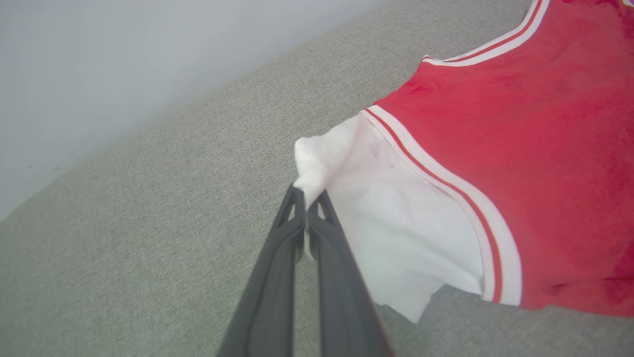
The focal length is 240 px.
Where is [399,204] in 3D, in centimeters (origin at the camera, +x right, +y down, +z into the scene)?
(5.6, 2.2, 15.9)

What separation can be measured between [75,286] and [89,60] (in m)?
0.28

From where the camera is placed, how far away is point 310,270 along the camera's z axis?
6.25 inches

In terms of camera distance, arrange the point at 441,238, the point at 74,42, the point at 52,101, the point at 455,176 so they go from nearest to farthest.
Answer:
the point at 441,238 → the point at 455,176 → the point at 74,42 → the point at 52,101

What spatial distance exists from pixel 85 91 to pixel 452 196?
1.531 ft

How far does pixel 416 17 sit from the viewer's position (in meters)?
0.26

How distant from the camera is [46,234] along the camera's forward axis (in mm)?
222

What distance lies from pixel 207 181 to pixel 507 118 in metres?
0.25

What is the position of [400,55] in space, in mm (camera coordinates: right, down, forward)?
(84, -113, 237)

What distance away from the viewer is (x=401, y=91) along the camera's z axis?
0.691ft

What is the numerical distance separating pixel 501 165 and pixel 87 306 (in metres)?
0.32

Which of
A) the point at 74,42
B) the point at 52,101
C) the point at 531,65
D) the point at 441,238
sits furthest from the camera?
the point at 52,101

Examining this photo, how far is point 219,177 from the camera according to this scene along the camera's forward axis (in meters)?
0.21

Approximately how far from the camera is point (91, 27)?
0.28 m

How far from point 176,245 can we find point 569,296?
0.26 m

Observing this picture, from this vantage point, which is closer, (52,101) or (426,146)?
(426,146)

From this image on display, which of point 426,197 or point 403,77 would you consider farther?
point 403,77

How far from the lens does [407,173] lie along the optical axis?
0.17 meters

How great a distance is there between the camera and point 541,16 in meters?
0.22

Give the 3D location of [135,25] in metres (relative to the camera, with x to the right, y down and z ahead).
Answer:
(-0.228, -0.186, 0.298)

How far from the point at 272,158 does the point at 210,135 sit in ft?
0.25

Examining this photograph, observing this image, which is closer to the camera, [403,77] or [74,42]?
[403,77]

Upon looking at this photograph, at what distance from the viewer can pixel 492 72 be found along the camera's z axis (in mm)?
204
